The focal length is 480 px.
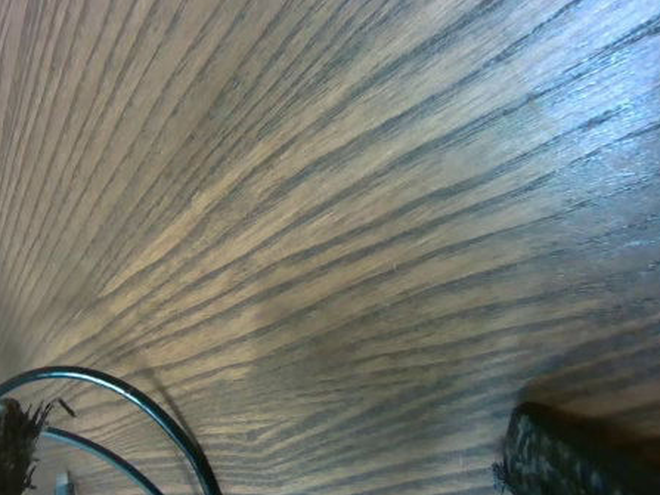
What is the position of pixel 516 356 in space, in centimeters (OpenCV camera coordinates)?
(3.6, 2.1, 9.8)

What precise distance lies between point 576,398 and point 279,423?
84 mm

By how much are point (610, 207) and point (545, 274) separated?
0.051 feet

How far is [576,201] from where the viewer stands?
8.6 cm

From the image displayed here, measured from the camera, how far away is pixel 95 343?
8.23 inches

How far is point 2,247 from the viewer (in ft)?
0.834

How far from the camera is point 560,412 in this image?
0.096m

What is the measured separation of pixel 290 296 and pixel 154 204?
0.205ft

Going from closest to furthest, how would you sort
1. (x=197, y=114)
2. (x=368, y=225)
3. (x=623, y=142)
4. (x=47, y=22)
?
(x=623, y=142), (x=368, y=225), (x=197, y=114), (x=47, y=22)

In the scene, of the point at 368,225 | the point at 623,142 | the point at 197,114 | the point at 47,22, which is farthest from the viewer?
the point at 47,22

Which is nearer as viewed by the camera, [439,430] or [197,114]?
[439,430]

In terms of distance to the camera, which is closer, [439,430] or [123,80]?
[439,430]

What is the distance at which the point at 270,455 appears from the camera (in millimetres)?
152

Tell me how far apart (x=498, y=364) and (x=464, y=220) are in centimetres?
3.0

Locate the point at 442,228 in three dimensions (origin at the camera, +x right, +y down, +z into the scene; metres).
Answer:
(0.022, -0.004, 0.101)

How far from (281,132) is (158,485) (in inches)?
6.76

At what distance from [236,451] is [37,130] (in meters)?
0.158

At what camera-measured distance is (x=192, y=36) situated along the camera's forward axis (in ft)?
0.420

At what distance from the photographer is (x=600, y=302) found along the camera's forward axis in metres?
0.087

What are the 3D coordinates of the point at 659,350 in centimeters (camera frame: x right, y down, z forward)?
(5.4, 1.7, 8.4)

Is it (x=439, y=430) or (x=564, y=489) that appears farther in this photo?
(x=439, y=430)

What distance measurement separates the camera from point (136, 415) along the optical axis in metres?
0.201

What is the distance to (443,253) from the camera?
0.333 ft
